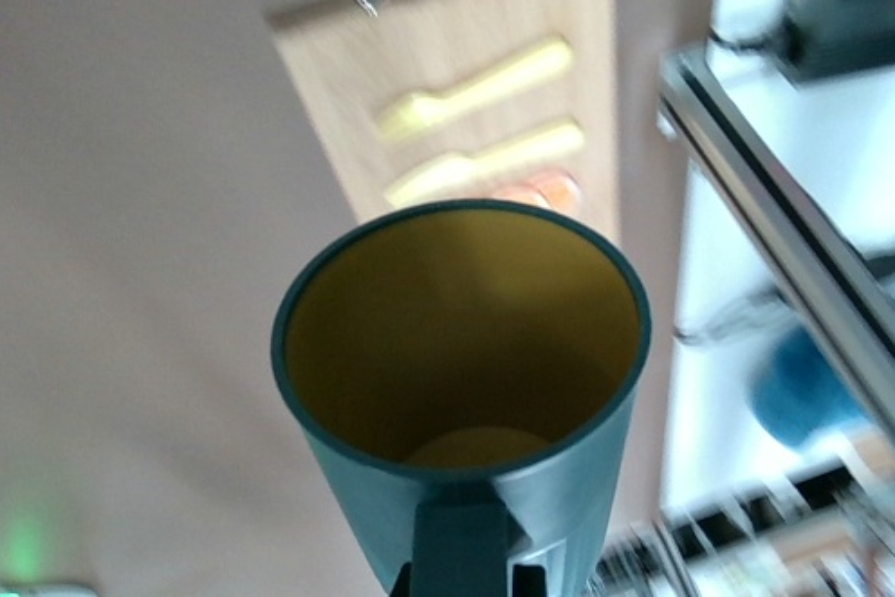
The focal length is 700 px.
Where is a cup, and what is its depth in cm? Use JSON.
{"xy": [462, 341], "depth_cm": 20.7}
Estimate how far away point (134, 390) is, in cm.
71.3
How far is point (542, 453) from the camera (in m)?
0.13
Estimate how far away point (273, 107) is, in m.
0.52
